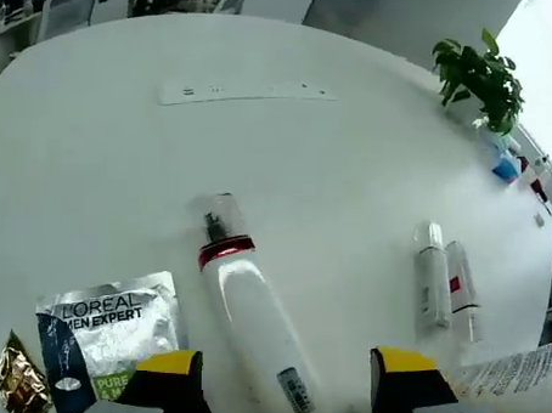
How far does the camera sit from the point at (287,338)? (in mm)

143 millimetres

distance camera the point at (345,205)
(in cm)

27.3 centimetres

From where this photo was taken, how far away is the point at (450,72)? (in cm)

60.0 centimetres

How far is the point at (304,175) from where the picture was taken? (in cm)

28.2 centimetres

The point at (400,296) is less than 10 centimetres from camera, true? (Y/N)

N

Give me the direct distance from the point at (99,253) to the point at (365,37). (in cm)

322.6 centimetres

